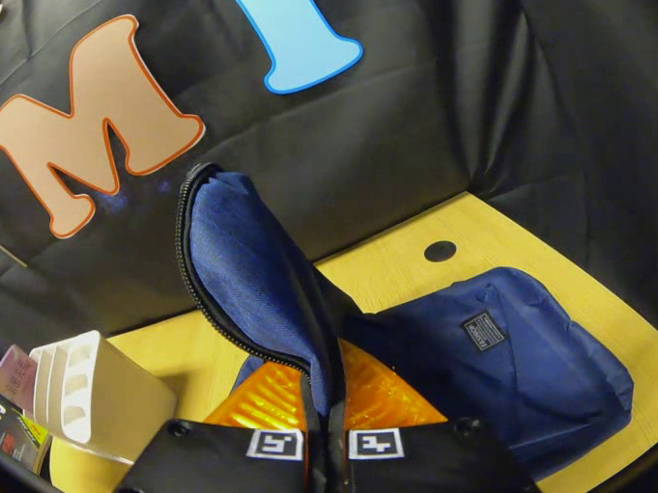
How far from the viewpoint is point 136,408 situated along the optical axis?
12.61 inches

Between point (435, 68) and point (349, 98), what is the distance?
15.8 centimetres

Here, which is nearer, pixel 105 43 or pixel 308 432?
pixel 308 432

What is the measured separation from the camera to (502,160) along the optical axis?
0.508 m

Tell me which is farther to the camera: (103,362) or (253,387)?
(103,362)

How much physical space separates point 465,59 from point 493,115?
0.126m

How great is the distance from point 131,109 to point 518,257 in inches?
23.71

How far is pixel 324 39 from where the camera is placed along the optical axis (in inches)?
13.21

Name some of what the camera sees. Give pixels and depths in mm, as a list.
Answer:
- zipper [192, 285]: 105 mm
- shelf [96, 390]: 264 mm
- table [579, 294]: 286 mm

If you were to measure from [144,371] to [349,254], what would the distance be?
42.7 cm

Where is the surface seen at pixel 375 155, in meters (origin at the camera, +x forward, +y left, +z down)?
(0.461, -0.073, -0.160)

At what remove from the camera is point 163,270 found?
52.1 cm

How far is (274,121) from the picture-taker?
1.294 ft

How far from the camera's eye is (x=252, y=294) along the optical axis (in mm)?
102

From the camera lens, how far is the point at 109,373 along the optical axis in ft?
1.014

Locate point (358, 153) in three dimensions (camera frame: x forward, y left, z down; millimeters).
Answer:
(452, -46, -160)

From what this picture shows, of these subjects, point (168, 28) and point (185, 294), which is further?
point (185, 294)

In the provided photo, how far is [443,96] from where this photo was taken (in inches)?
16.65
